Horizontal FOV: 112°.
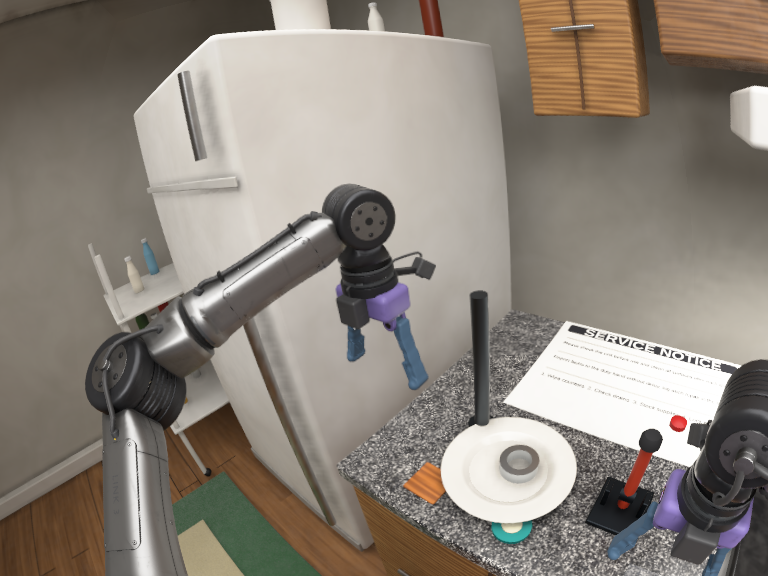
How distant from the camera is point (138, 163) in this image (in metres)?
1.925

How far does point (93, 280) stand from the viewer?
6.100 feet

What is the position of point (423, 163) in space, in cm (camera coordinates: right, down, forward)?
(12.0, -37.9, 115.8)

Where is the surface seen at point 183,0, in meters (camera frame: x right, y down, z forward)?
(-1.267, -1.817, 1.799)

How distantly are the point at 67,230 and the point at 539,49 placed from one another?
2387 mm

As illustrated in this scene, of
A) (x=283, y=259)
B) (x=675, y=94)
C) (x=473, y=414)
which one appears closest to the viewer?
(x=283, y=259)

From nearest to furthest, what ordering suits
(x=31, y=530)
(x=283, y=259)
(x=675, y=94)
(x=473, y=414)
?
(x=283, y=259), (x=473, y=414), (x=675, y=94), (x=31, y=530)

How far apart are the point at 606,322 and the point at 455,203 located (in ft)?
3.644

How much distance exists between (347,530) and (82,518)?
1.596 meters

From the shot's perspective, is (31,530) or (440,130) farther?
(31,530)

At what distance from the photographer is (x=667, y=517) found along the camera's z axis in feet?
0.731

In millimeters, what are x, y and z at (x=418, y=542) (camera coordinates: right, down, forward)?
(72, 534, 707)

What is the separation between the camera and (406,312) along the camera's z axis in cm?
123.5

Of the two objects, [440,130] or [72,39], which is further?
[72,39]

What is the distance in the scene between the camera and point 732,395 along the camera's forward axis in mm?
181

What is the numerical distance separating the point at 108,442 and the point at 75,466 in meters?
2.449

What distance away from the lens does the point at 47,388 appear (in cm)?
169.8

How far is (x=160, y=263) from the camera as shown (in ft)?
7.085

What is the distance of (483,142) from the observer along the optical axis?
4.527 ft

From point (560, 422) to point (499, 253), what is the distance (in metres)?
0.977

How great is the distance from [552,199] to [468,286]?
702mm

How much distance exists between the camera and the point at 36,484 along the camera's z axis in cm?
157.1

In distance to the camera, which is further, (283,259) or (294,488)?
(294,488)
